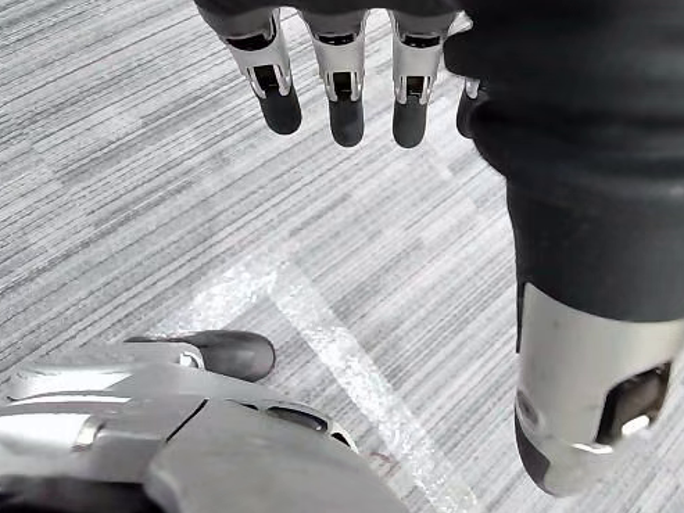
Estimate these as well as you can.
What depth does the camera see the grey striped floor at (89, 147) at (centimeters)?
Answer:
55.8
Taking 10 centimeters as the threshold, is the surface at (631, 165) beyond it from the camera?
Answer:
No
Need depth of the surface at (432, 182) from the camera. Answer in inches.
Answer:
24.6
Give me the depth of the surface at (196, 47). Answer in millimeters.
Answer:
589
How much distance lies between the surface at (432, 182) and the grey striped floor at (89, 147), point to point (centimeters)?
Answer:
45.3
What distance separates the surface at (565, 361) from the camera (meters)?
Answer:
0.069
